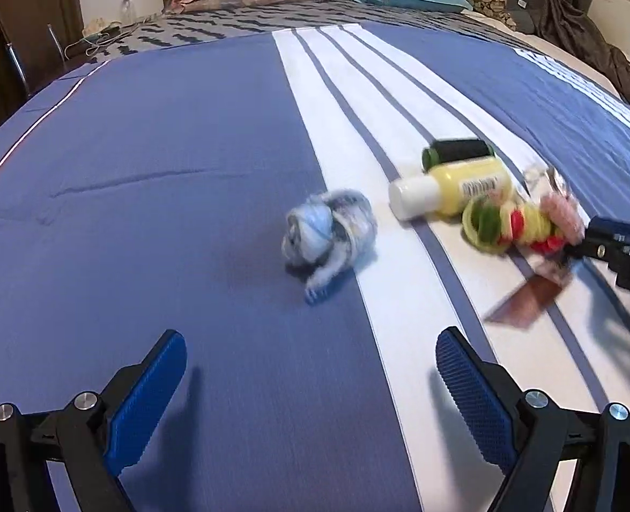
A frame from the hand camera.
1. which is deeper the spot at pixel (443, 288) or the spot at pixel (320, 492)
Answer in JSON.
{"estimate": "spot at pixel (443, 288)"}
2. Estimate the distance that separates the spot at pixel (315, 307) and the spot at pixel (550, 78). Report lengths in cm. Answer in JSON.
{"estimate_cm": 73.8}
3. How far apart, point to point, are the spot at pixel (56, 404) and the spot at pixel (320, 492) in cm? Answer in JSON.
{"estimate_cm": 12.6}
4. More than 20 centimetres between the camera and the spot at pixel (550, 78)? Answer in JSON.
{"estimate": true}
